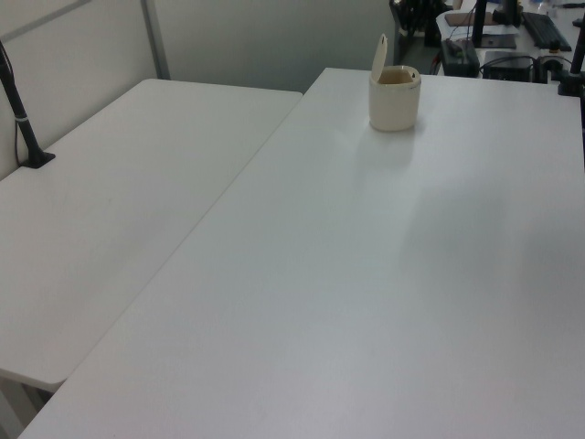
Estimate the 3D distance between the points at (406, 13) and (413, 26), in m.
0.030
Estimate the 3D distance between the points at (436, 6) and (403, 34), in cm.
8.0
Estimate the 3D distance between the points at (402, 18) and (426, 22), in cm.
6.7
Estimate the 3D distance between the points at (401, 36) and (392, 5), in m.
0.080
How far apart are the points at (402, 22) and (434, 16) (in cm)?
7.6
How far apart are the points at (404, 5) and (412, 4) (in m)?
0.015
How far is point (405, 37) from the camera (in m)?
1.119
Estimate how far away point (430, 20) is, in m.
1.108
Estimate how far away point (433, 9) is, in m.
1.102
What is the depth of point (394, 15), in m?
1.077
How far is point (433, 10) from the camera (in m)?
1.104
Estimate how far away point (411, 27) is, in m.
1.101
